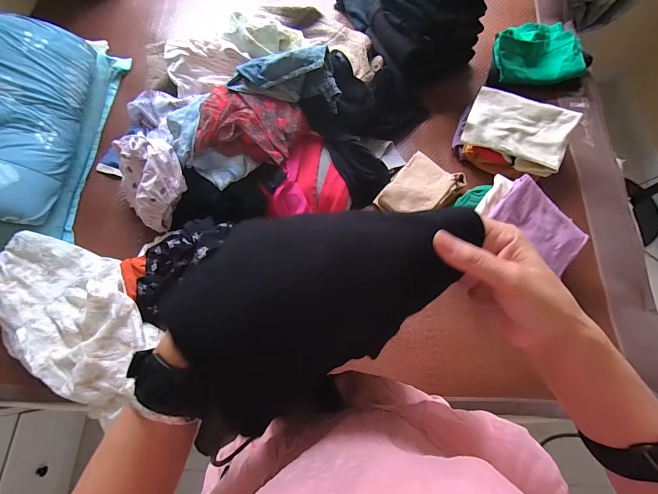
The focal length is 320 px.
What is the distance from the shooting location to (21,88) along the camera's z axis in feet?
2.615

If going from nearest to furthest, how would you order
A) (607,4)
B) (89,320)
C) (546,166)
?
(89,320), (546,166), (607,4)

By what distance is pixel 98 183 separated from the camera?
90.9 cm

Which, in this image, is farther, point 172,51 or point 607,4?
point 607,4

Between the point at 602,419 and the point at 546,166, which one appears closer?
the point at 602,419

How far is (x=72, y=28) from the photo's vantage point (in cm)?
108.4

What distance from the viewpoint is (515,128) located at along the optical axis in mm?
788

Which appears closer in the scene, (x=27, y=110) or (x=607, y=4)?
(x=27, y=110)

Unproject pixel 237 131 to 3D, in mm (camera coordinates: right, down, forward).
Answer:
(-221, -280, 765)

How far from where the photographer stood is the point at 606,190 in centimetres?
81.2

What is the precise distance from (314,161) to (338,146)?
3.04 inches

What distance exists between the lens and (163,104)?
0.858 metres

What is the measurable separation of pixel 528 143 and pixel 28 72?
1.290m

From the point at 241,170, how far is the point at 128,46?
0.713 metres

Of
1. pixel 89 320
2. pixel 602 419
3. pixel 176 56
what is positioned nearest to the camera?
pixel 602 419

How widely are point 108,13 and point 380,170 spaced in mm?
1136

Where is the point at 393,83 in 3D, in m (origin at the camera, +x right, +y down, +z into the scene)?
(0.188, -0.475, 0.914)

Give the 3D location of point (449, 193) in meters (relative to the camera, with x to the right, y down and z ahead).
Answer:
(0.304, -0.135, 0.795)

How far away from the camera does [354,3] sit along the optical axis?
3.213 ft

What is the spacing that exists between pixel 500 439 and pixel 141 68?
1.326 m

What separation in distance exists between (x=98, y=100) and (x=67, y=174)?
0.854 ft

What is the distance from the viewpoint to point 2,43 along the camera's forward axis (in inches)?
31.23

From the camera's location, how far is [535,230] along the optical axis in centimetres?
66.8
